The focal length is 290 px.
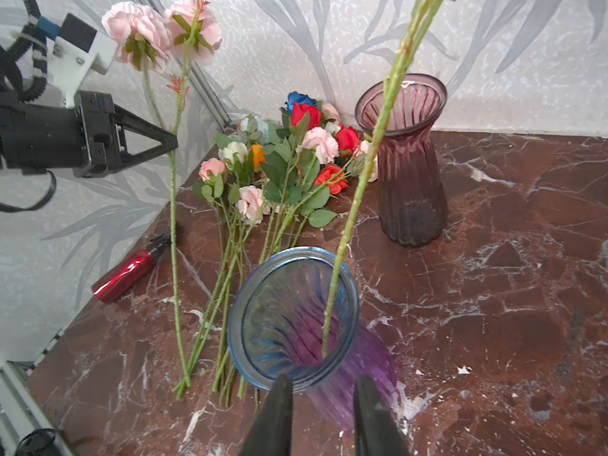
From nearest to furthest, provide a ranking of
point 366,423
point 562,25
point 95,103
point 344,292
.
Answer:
point 366,423 → point 344,292 → point 95,103 → point 562,25

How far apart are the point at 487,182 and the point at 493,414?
31.3cm

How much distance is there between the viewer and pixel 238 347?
22.1cm

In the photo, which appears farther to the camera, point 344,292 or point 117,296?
point 117,296

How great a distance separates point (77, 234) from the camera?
698 millimetres

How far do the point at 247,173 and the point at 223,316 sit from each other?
0.962ft

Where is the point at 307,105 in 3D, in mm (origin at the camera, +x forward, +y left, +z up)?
(539, -8, 212)

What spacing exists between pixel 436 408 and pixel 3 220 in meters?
0.802

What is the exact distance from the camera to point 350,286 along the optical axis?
0.215 meters

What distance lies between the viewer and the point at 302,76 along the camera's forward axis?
0.671 metres

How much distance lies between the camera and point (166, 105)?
2.615ft

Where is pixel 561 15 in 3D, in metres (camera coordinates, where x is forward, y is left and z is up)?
(0.379, -0.355, 0.274)

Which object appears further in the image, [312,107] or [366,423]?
[312,107]

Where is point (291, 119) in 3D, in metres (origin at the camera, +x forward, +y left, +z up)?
(0.551, 0.023, 0.191)

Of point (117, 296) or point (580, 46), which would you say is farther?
point (117, 296)

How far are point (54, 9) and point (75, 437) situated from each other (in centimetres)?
72.4

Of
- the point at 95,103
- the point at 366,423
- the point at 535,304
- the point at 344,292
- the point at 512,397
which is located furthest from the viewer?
the point at 535,304

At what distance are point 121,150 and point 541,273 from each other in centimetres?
51.7

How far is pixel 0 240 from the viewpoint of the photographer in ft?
1.962

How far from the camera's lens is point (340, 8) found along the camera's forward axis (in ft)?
1.699

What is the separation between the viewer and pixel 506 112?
1.650ft

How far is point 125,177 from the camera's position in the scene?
0.753 m

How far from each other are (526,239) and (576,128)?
0.237 m
